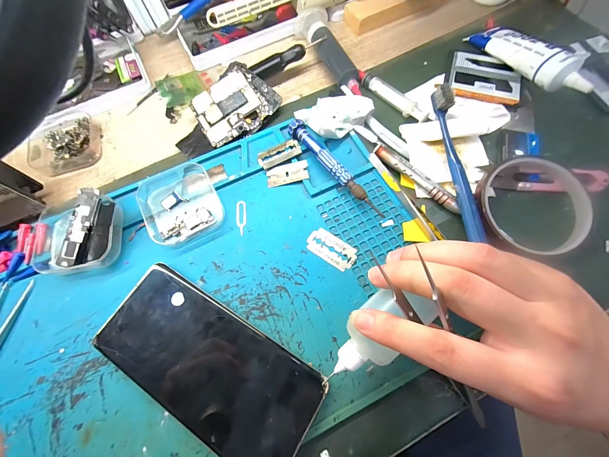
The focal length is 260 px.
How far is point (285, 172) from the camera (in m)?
0.24
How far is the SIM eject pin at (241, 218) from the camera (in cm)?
23.1
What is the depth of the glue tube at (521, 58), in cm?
25.5
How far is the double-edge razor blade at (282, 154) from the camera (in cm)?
24.7
